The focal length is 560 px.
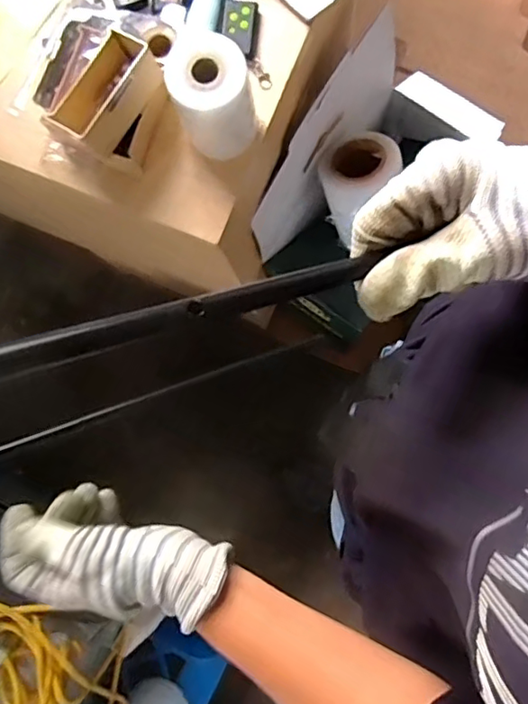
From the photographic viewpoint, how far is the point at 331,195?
861mm

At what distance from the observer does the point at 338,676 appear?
1.035 feet

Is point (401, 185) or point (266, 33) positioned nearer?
point (401, 185)

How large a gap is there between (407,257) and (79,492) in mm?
275

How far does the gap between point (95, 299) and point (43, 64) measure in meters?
0.81

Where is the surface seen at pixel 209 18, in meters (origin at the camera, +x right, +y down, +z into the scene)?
(-0.057, -0.354, 0.595)

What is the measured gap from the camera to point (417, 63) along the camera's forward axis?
4.465 feet

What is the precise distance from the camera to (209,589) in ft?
1.07

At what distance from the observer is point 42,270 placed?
1.30 meters

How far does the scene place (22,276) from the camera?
1.29 m

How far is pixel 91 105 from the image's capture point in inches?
21.75

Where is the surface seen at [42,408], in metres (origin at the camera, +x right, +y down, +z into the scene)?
(-0.451, 0.115, 1.180)

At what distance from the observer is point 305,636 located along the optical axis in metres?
0.33

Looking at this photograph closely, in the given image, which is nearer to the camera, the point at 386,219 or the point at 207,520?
the point at 386,219

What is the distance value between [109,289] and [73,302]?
8.5cm

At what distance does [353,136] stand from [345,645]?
0.72 meters

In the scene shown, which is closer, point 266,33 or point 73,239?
point 266,33

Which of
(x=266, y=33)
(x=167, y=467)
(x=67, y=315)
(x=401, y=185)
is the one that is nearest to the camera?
(x=401, y=185)

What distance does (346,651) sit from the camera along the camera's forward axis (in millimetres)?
331

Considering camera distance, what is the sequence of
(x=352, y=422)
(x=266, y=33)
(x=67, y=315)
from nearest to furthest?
1. (x=352, y=422)
2. (x=266, y=33)
3. (x=67, y=315)

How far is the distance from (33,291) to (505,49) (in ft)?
4.15

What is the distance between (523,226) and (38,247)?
125.0 centimetres

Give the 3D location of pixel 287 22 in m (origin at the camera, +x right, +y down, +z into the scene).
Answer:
(0.026, -0.352, 0.595)
